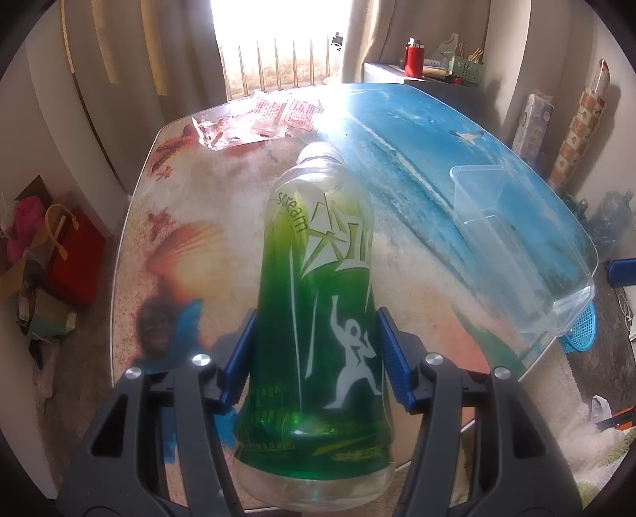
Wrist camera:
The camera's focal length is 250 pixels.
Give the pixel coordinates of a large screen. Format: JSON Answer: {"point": null}
Distance from camera: which is greater, point (438, 282) or the green-labelled plastic bottle at (318, 302)? Format: JSON Answer: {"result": "point (438, 282)"}
Find how much deeper point (190, 69) is than the beach-print table at (190, 238) in this image. Answer in m. Format: JSON Answer: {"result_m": 0.459}
Is point (514, 138) or the container at (521, 247) the nearer one? Format: JSON Answer: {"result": "container at (521, 247)"}
